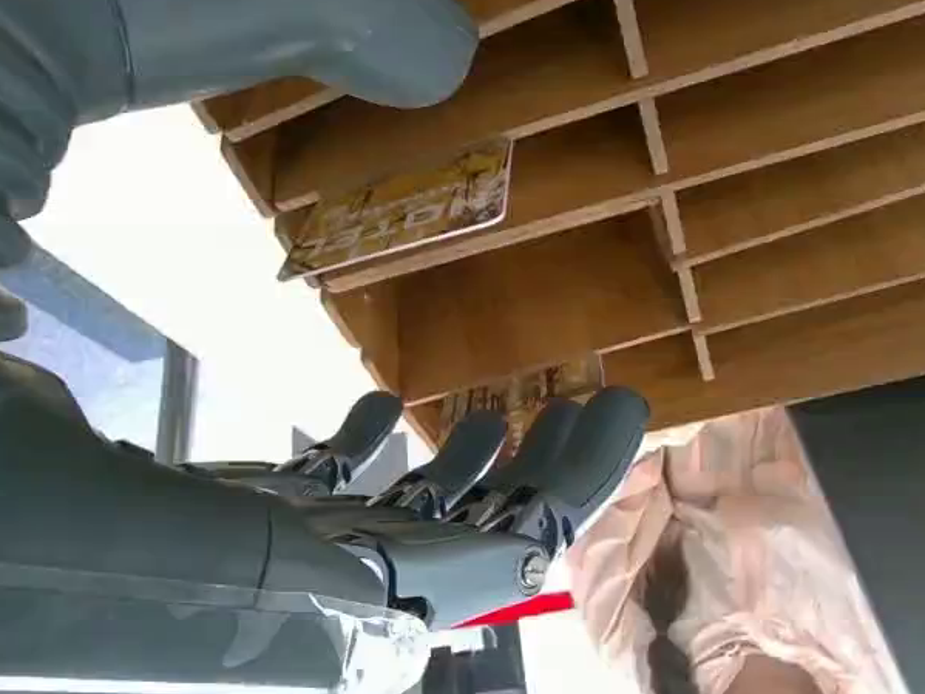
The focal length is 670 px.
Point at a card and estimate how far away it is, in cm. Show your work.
Position in the image: (402, 212)
Edges: (288, 244), (509, 176)
Size in the image = √((509 - 288)² + (244 - 176)²) = 231 px
Real size ≈ 5.7 cm
Distance = focal length · real size / size in the image = 670 · 5.7 / 231 = 16.5 cm
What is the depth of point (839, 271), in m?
0.197
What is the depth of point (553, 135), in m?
0.199
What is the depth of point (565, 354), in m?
0.221
